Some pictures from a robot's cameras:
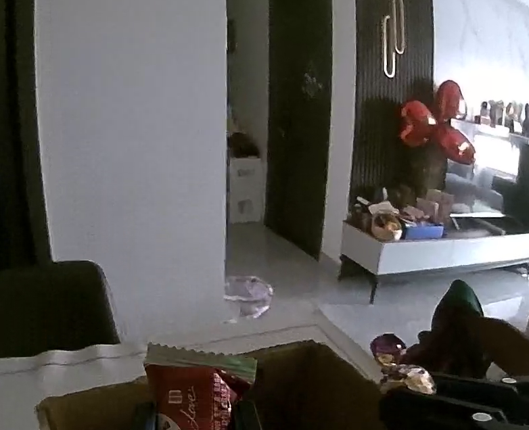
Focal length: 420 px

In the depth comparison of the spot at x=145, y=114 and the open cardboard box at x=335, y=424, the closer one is the open cardboard box at x=335, y=424.
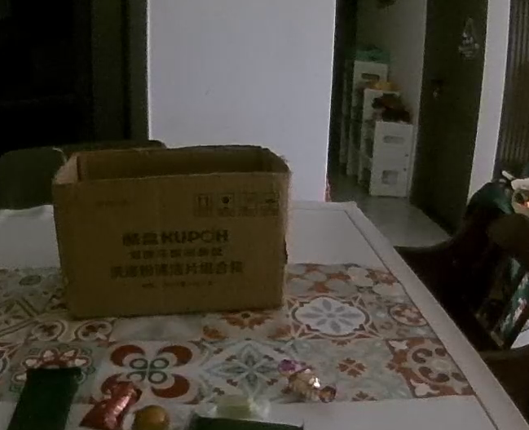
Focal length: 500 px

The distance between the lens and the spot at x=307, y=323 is 0.50 m.
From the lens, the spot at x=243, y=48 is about 1.57 m away.
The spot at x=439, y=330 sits 0.50 m from the camera.
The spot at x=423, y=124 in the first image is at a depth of 2.48 m.
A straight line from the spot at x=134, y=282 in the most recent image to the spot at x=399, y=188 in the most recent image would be 3.55 m long.
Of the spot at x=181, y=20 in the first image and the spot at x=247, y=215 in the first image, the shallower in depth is the spot at x=181, y=20 in the first image.
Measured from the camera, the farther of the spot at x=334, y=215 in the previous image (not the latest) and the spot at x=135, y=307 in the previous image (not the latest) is the spot at x=334, y=215 in the previous image (not the latest).
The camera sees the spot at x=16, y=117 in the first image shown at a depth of 1.07 m.
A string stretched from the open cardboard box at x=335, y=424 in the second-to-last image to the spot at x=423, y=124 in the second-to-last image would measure 2.49 m.
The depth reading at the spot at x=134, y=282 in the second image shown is 0.49 m.
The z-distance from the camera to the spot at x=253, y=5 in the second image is 1.53 m.
